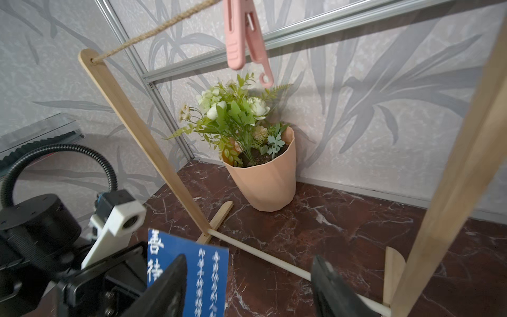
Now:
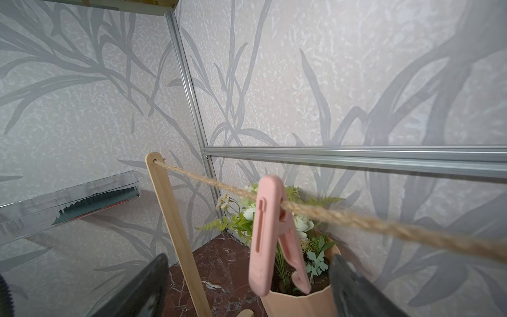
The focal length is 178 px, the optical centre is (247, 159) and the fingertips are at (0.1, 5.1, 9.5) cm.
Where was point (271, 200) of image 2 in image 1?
out of view
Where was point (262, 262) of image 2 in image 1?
[234, 38]
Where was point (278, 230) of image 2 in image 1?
[244, 7]
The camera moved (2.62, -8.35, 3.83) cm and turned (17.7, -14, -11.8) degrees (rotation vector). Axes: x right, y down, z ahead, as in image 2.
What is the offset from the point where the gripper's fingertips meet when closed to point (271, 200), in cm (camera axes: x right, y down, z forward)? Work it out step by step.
Same point in image 1: out of view, so can't triangulate
Depth by eye: about 9.2 cm
Right of the camera = (x - centre x) * depth / focal length = (271 - 247) * 9.2 / 178 = 1.2 cm
Down from the camera = (y - centre y) * depth / focal length = (200 - 159) * 9.2 / 178 = 2.1 cm
Offset = (right, down, depth) - fingertips = (1.2, 2.1, 9.2) - (0.1, 5.1, 9.5) = (1.1, -3.0, -0.3) cm
Would the fingertips close on that exact spot? no
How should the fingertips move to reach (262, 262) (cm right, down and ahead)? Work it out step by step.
Same point in image 1: (234, 38)
Lens distortion: small, but non-square pixels can throw off triangulation
Depth by eye: about 9.3 cm
Right of the camera: about 0.8 cm
Down from the camera: about 5.0 cm
Offset = (right, down, depth) - fingertips = (0.8, 5.0, 9.3) - (0.1, 5.1, 9.5) = (0.7, -0.1, -0.2) cm
Would the fingertips close on that exact spot? yes
